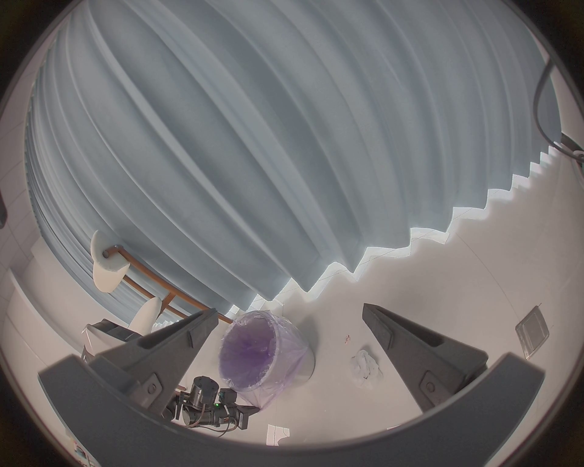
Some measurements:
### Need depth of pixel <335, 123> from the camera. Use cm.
32.6 centimeters

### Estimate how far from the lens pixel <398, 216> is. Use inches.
17.8 inches

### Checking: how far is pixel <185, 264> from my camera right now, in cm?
59.6 centimeters

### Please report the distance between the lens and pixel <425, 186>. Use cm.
37.6 centimeters

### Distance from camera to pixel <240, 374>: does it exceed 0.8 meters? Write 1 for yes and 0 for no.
0

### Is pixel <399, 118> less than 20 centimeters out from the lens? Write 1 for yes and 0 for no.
0

